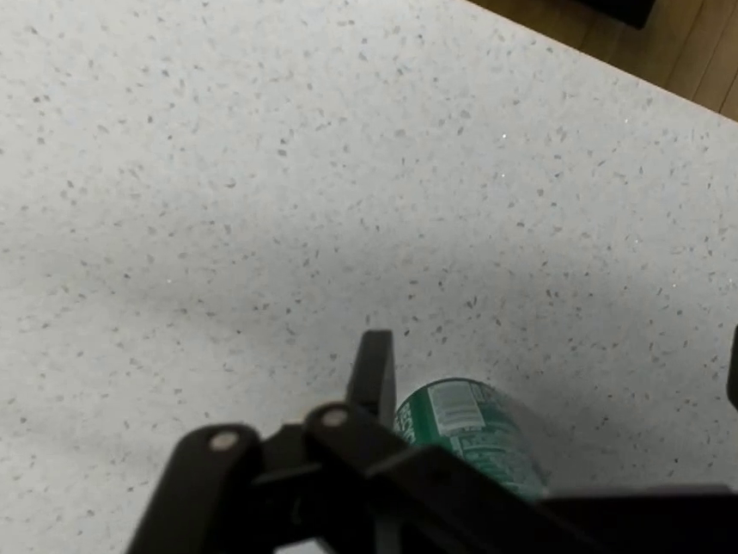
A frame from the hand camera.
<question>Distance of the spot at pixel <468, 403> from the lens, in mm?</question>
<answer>The depth is 236mm.</answer>
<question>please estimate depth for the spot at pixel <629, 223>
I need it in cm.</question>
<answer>About 25.4cm from the camera.</answer>
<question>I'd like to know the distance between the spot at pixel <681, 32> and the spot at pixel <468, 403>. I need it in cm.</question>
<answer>Around 102.7cm, point to point.</answer>
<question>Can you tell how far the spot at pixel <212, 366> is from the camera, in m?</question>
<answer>The depth is 0.263m.</answer>
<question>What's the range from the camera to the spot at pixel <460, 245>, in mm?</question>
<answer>Close to 252mm.</answer>
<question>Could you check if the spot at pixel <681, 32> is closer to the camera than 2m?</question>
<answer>yes</answer>
